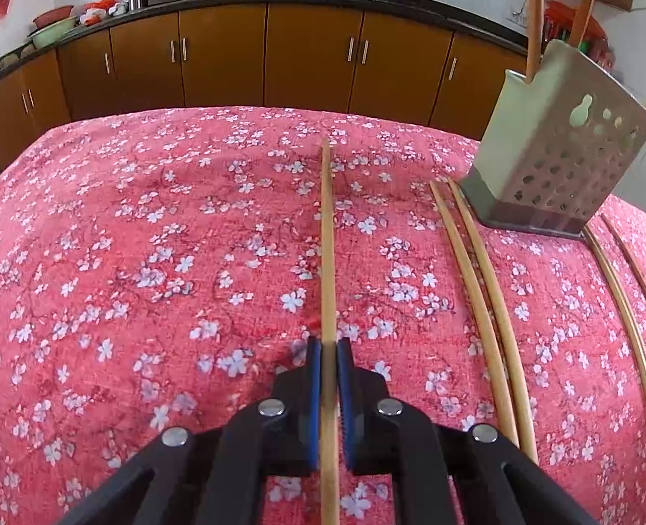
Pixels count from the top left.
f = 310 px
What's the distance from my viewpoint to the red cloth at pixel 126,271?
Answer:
Around 14.2 centimeters.
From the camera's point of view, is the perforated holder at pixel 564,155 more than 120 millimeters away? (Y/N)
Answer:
Y.
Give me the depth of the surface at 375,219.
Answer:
Around 18.9 centimeters.
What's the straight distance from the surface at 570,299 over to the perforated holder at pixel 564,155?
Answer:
Around 9.9 centimeters.
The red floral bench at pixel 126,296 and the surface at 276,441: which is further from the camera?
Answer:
The red floral bench at pixel 126,296.
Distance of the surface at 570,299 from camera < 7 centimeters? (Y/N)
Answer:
N.
